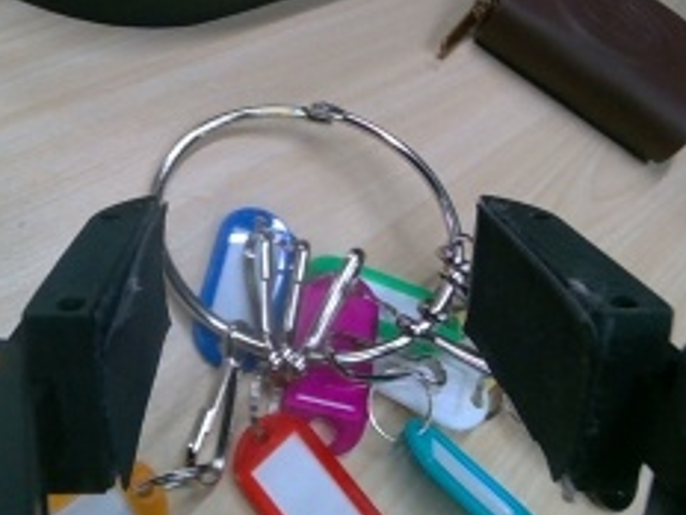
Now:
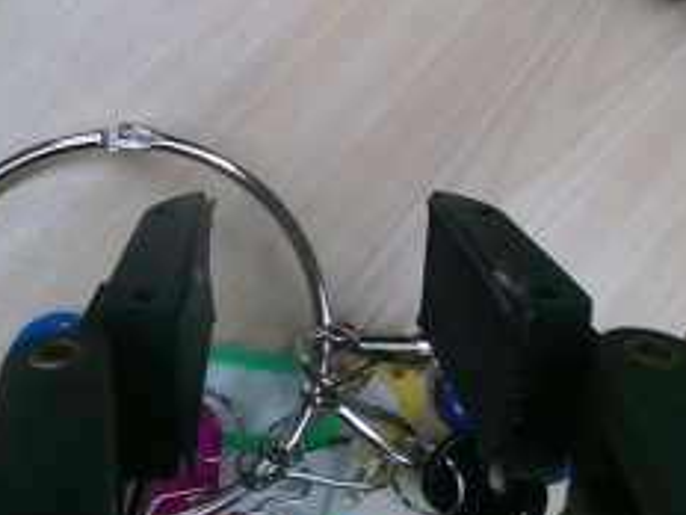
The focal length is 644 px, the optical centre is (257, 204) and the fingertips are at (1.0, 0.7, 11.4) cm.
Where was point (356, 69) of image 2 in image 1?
[448, 140]
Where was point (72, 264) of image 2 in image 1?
[266, 189]
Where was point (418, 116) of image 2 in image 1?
[490, 177]
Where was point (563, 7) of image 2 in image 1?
[571, 146]
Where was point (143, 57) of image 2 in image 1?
[321, 95]
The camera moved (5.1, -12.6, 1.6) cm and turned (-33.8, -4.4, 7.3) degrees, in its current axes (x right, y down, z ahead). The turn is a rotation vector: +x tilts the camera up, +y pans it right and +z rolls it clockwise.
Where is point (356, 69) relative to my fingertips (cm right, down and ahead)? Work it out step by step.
Same point in image 1: (448, 140)
Lens distortion: small
Corrected for the turn = (448, 140) rotated by (33.8, 4.4, -7.3) degrees = (531, -378)
Shift in y = -378 - 69 = -447 px
Pixels from centre = -378 - 204 = -582 px
Depth = (focal length * move down - pixels from centre * move ahead) / shift = (644 * (-12.6) - (-582) * 1.6) / (-447) = (-8114.4 - (-931.2)) / (-447) = -7183.2 / (-447) = 16.1 cm
Right of the camera = (x - centre x) * depth / focal length = (356 - 257) * 16.1 / 644 = 2.5 cm
Down from the camera = (y - centre y) * depth / focal length = (69 - 204) * 16.1 / 644 = -3.4 cm
From the fingertips = (right, down, depth) - fingertips = (2.5, -3.4, 16.1) - (1.0, 0.7, 11.4) = (1.5, -4.1, 4.7) cm
Between the fingers? no
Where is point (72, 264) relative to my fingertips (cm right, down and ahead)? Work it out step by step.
Same point in image 1: (266, 189)
Lens distortion: small
Corrected for the turn = (266, 189) rotated by (33.8, 4.4, -7.3) degrees = (294, -254)
Shift in y = -254 - 264 = -518 px
Pixels from centre = -254 - 204 = -458 px
Depth = (focal length * move down - pixels from centre * move ahead) / shift = (644 * (-12.6) - (-458) * 1.6) / (-518) = (-8114.4 - (-732.8)) / (-518) = -7381.6 / (-518) = 14.3 cm
Right of the camera = (x - centre x) * depth / focal length = (72 - 257) * 14.3 / 644 = -4.1 cm
Down from the camera = (y - centre y) * depth / focal length = (264 - 204) * 14.3 / 644 = 1.3 cm
From the fingertips = (right, down, depth) - fingertips = (-4.1, 1.3, 14.3) - (1.0, 0.7, 11.4) = (-5.1, 0.6, 2.9) cm
Between the fingers? no
